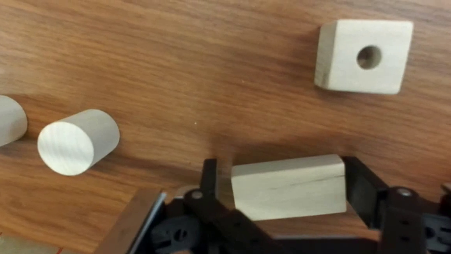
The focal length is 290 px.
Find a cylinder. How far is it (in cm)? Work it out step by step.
Position in the image: (78, 139)
Edges: (69, 116), (88, 168)
Size in pixels = sqrt((88 - 69)^2 + (168 - 116)^2) = 55 px
Physical size: about 2.8 cm
Distance from the camera = focal length * physical size / size in pixels = 290 * 2.8 / 55 = 14.8 cm
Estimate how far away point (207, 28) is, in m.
0.152
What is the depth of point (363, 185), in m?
0.133
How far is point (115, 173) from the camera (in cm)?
18.3
